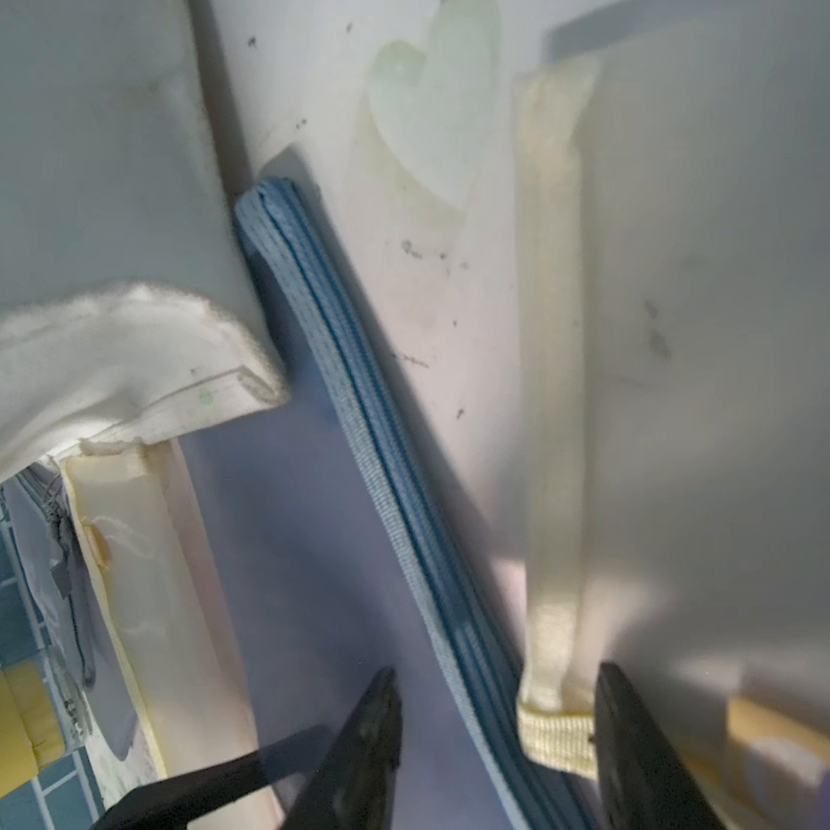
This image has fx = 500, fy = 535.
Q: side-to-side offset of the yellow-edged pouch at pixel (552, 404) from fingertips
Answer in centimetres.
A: Maybe 1.1 centimeters right.
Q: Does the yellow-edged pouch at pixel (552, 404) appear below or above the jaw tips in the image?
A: In the image, the yellow-edged pouch at pixel (552, 404) is above the jaw tips.
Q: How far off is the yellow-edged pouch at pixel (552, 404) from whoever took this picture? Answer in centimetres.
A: Maybe 8.5 centimeters.
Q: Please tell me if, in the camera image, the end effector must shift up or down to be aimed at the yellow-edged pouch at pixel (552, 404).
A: Up, as the camera sees it.
